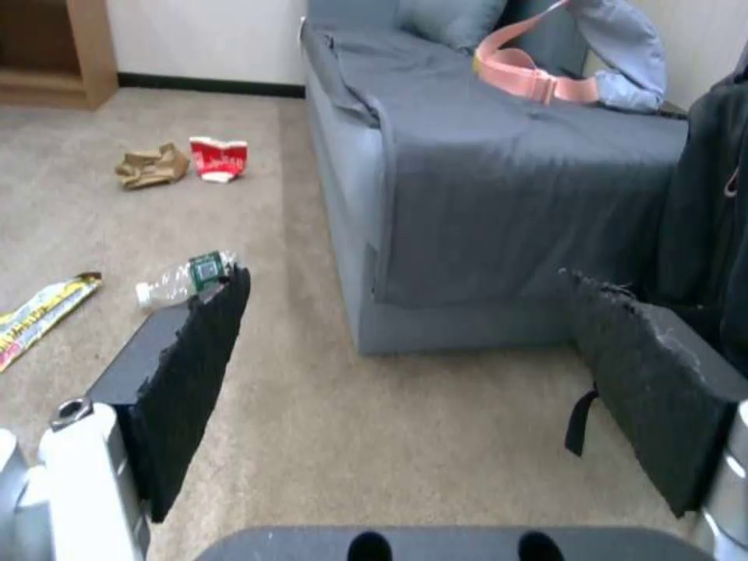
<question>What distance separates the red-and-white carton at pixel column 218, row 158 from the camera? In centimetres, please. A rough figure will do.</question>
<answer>I'd say 112 centimetres.</answer>
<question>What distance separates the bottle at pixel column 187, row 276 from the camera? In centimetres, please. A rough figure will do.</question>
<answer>I'd say 71 centimetres.</answer>
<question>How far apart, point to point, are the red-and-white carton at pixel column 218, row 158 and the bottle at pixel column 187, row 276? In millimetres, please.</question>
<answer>The distance is about 497 millimetres.</answer>
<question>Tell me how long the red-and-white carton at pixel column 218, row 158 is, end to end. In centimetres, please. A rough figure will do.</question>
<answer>Probably 15 centimetres.</answer>
